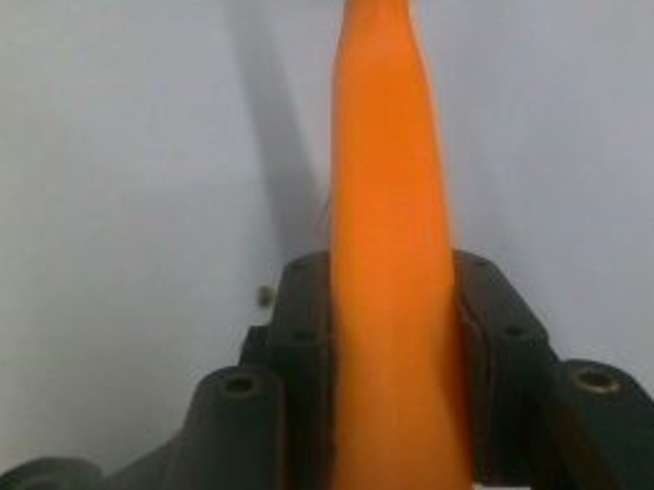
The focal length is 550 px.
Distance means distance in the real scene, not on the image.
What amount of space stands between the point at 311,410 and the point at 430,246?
32mm

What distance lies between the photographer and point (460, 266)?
0.318ft

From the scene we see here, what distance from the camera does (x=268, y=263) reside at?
17.2 centimetres

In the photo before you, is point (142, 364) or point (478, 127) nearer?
point (142, 364)

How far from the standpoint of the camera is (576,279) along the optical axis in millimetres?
179

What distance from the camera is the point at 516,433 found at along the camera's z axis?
7.3 cm

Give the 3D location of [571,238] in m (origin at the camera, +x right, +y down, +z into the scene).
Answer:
(0.085, -0.002, 0.188)

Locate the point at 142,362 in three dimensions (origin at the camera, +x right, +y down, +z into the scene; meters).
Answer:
(-0.051, 0.033, 0.153)

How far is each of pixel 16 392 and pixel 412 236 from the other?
4.74 inches

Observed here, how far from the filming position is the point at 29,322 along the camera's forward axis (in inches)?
6.17

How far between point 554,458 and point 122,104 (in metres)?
0.188

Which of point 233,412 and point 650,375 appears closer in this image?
point 233,412

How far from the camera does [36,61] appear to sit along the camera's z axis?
0.210 m

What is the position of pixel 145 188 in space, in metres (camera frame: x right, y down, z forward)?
(-0.060, -0.019, 0.184)

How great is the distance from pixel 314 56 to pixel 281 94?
25 millimetres

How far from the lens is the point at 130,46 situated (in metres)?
0.218

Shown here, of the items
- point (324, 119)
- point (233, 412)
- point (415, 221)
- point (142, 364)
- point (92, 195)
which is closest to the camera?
point (233, 412)

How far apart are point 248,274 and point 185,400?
42mm

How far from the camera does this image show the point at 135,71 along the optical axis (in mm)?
211

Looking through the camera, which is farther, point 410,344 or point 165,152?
point 165,152

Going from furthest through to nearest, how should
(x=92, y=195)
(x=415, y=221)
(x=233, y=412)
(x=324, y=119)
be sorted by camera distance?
(x=324, y=119) → (x=92, y=195) → (x=415, y=221) → (x=233, y=412)

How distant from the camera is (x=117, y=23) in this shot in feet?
0.736

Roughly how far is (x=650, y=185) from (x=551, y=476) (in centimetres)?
17.4
